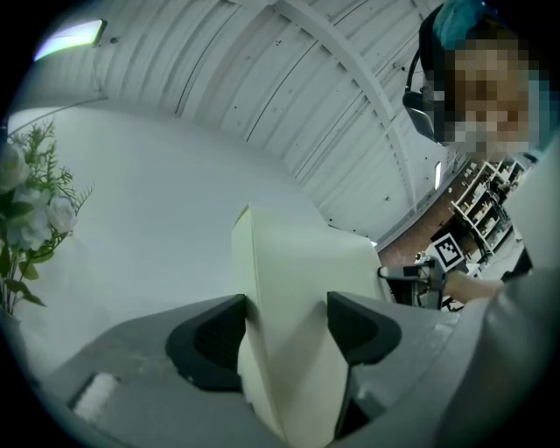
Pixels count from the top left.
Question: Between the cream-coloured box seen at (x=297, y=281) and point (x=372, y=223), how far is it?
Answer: Approximately 390.3cm.

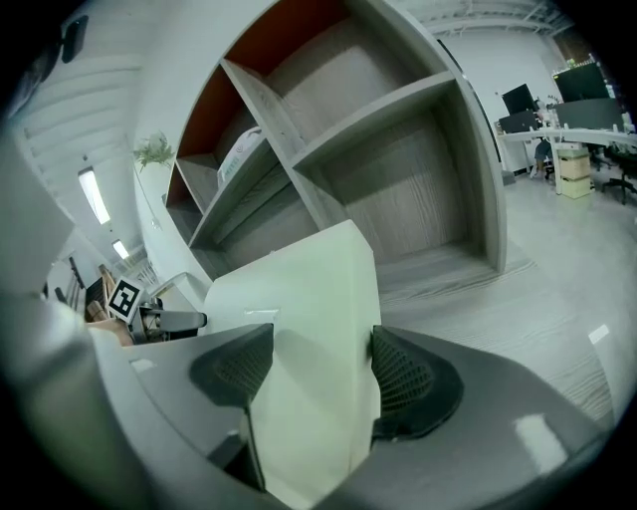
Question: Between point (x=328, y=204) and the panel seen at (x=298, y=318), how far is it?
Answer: Approximately 21.9cm.

